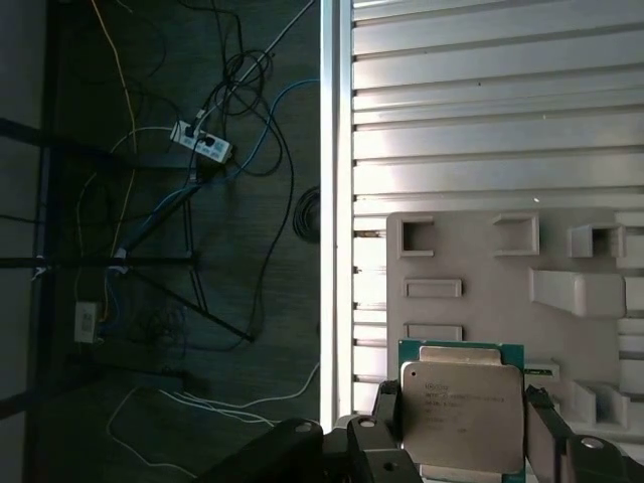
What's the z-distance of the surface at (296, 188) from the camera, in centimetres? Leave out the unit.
130.7
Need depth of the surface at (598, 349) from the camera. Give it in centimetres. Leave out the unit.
37.8
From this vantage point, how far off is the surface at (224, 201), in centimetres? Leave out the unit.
137.3
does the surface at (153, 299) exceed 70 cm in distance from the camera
Yes
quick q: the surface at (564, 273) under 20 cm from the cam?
No
